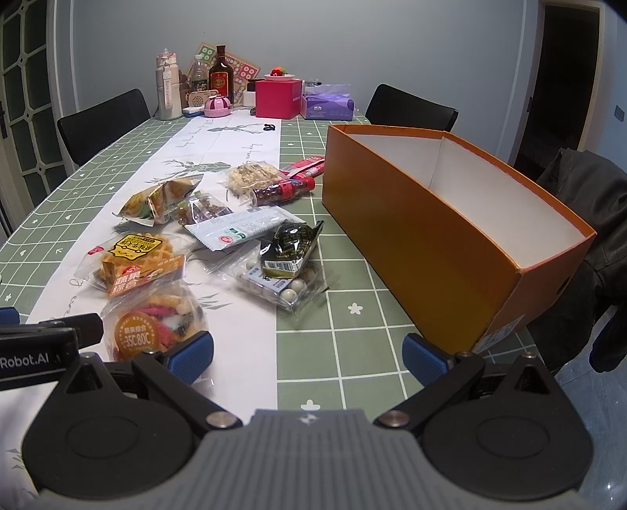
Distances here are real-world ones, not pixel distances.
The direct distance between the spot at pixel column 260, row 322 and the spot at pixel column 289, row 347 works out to 3.7 cm.
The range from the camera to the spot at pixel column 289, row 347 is 23.3 cm.
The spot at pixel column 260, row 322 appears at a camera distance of 25.1 cm.
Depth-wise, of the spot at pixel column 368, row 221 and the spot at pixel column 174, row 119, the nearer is the spot at pixel column 368, row 221.
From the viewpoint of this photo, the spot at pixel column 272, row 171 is 44.1 cm away.
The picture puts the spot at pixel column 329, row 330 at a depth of 24.7 cm.
